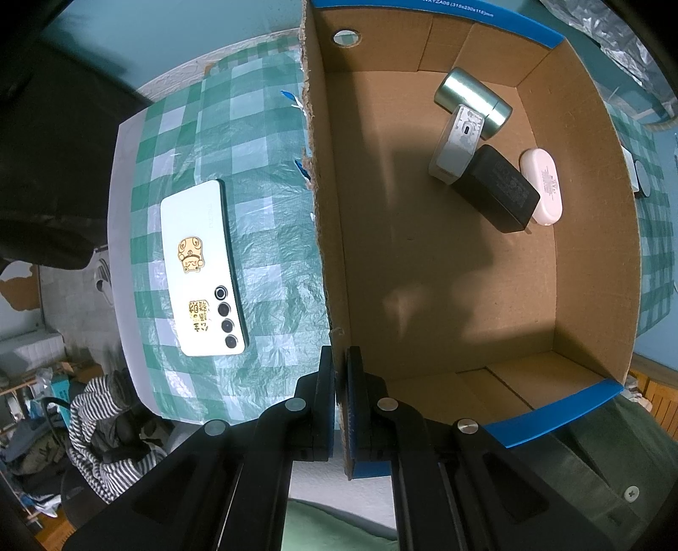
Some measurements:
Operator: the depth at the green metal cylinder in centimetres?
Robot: roughly 15.1 cm
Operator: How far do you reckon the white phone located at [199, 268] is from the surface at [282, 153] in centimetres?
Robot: roughly 12.6 cm
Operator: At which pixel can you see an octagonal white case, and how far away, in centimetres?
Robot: no octagonal white case visible
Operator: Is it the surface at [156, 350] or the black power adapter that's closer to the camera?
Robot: the black power adapter
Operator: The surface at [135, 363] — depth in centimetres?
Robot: roughly 23.1 cm
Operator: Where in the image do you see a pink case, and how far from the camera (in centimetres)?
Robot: [545, 186], 16.3 cm
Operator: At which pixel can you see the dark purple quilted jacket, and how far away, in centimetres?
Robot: not found
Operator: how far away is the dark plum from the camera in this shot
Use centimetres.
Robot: not in frame
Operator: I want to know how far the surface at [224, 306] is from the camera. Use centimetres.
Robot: roughly 21.2 cm
